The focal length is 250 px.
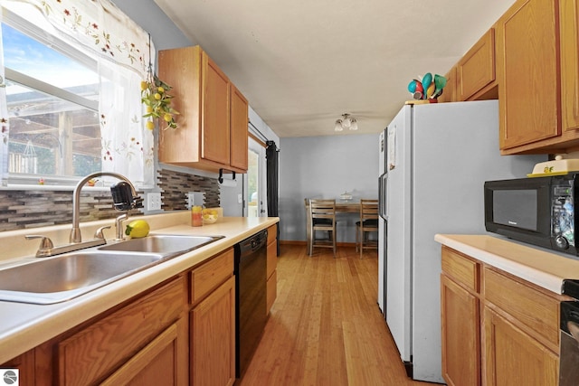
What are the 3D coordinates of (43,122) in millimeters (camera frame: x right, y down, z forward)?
(-1041, -299, 1066)

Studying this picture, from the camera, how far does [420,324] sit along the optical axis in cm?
146

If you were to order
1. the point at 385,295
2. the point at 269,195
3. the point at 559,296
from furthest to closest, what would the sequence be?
1. the point at 269,195
2. the point at 385,295
3. the point at 559,296

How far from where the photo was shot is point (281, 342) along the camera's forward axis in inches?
71.5

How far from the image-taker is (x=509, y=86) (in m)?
1.31

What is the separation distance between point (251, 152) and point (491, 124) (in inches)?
128

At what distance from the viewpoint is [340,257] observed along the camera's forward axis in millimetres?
4242

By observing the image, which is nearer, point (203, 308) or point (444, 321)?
point (203, 308)

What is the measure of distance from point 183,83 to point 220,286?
1254 millimetres

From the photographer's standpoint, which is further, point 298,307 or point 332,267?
point 332,267

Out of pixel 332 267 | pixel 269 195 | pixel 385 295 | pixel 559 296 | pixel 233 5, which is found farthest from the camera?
pixel 269 195

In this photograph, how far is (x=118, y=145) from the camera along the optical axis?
1350 millimetres

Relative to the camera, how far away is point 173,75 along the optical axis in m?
1.61

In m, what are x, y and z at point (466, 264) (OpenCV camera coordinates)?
(0.80, 0.32, 1.14)

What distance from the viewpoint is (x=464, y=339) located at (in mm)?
1148

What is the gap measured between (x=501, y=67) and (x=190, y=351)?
79.8 inches

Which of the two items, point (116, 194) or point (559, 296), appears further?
point (116, 194)

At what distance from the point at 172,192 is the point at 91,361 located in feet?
4.53

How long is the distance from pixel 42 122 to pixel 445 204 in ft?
6.61

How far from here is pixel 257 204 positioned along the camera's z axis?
4387mm

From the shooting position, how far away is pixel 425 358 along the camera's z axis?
57.4 inches

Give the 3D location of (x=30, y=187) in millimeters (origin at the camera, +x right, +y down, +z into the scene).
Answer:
(-964, -20, 936)

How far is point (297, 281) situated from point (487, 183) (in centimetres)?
227
